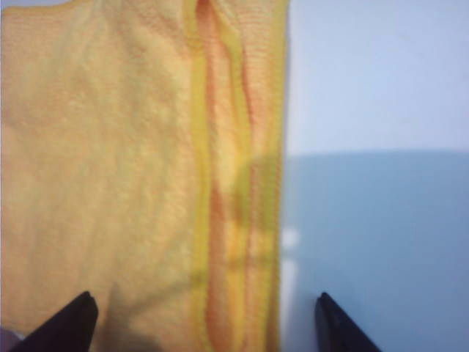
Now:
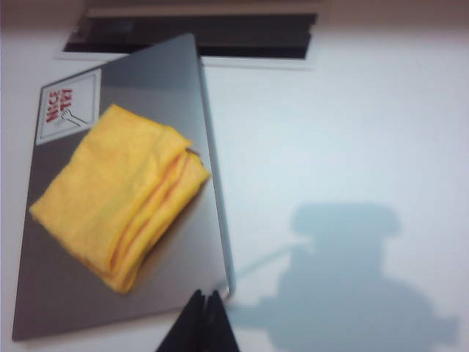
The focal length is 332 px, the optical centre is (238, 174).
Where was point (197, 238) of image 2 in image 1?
out of view
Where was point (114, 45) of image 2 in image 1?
out of view
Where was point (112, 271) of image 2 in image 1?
out of view
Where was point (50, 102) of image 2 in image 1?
out of view
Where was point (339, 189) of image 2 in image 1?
out of view
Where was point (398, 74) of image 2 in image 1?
out of view
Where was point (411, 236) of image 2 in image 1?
out of view
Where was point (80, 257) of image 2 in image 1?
out of view
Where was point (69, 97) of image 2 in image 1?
out of view
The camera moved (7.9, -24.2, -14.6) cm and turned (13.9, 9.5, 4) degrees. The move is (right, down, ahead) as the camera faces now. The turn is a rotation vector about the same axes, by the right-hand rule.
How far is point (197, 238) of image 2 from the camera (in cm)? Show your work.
Match in image 1: out of view, so can't triangulate
Depth: about 31.4 cm
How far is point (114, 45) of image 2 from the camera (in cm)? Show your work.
Match in image 1: out of view, so can't triangulate
Depth: about 48.3 cm
